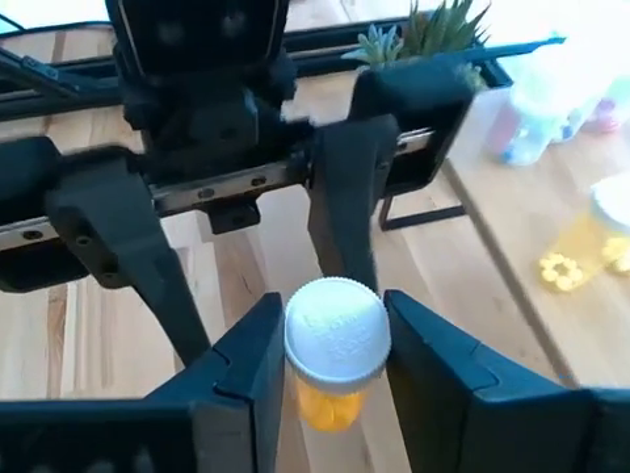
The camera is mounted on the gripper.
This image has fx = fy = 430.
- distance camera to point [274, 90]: 161 millimetres.
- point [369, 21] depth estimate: 571 millimetres.
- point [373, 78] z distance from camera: 169 millimetres.
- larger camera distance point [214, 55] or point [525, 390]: Point [214, 55].
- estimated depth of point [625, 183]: 180 millimetres.
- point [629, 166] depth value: 273 millimetres.
